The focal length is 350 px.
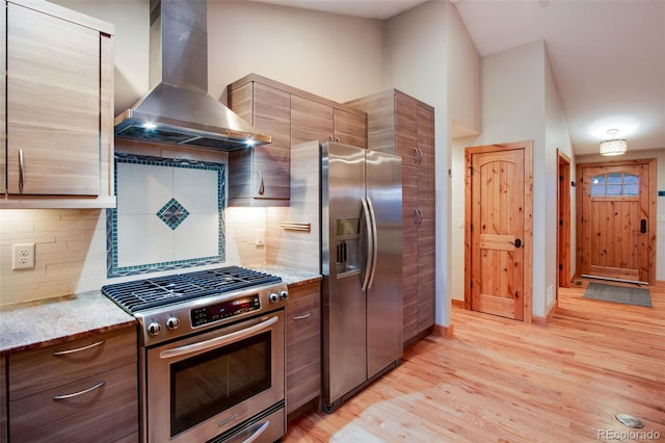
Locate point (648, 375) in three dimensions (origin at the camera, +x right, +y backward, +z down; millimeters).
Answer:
(2597, -2855, 1266)

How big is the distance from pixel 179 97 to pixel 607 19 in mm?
4313

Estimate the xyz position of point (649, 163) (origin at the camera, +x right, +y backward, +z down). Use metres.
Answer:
(5.39, -5.91, -0.98)

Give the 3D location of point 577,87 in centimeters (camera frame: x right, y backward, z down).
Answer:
(325, -462, -177)

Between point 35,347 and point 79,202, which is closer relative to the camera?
point 35,347

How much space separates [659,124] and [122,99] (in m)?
6.66

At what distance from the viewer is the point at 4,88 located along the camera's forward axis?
4.56 feet

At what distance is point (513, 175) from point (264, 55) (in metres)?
3.18

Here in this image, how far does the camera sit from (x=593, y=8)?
3.55 metres

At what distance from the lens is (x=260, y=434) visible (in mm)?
1929

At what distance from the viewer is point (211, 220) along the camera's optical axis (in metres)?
2.49

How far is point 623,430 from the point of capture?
2.17 meters

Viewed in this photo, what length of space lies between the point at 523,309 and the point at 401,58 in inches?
128

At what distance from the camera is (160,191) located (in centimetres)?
223

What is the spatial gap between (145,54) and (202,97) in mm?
486

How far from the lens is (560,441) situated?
6.77ft

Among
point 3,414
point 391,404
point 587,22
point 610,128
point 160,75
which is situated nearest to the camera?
point 3,414

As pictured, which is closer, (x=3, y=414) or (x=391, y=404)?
(x=3, y=414)

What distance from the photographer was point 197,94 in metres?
2.04

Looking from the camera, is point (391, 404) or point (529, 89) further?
point (529, 89)

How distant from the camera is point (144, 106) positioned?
68.1 inches

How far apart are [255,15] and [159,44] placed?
1.03 metres

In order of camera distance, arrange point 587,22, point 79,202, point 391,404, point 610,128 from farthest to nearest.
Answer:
point 610,128 → point 587,22 → point 391,404 → point 79,202
